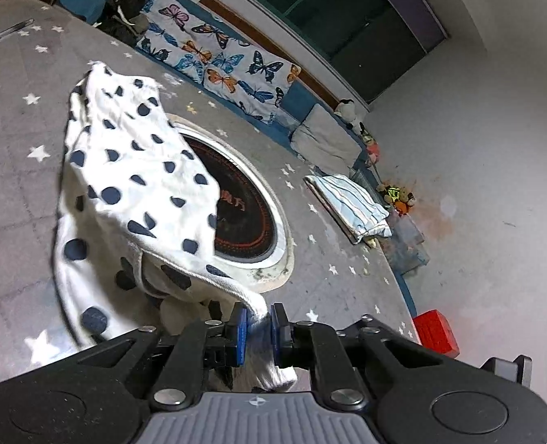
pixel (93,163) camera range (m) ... 0.255
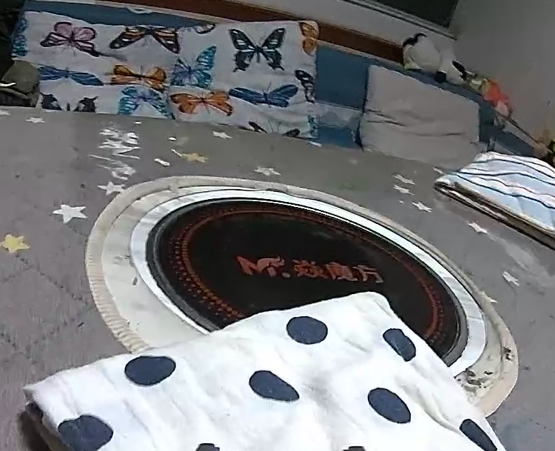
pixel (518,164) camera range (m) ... 0.720
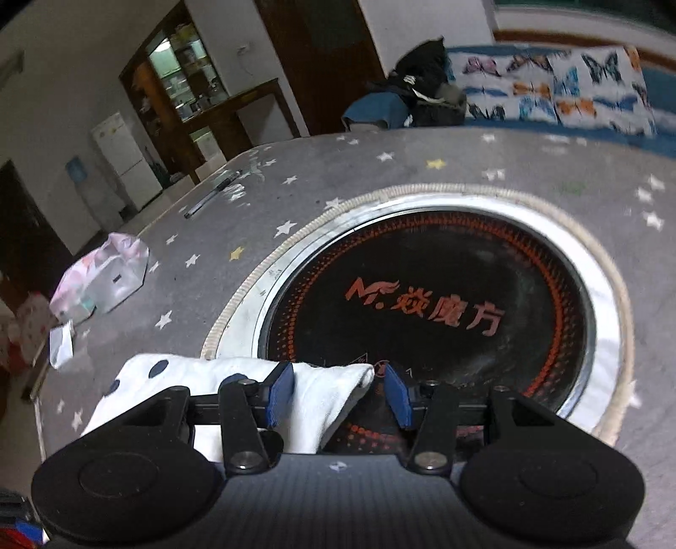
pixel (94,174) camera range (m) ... 3.114
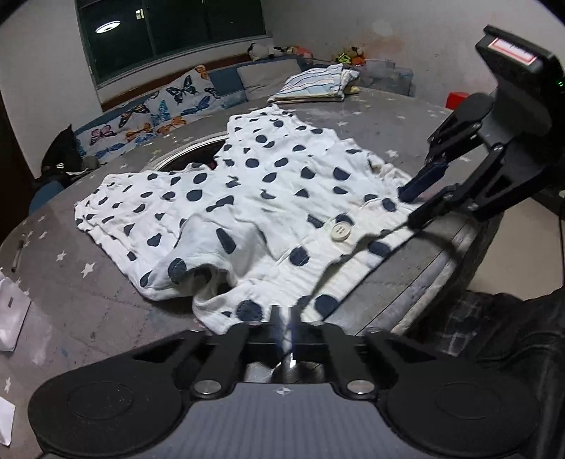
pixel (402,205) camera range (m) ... 0.241
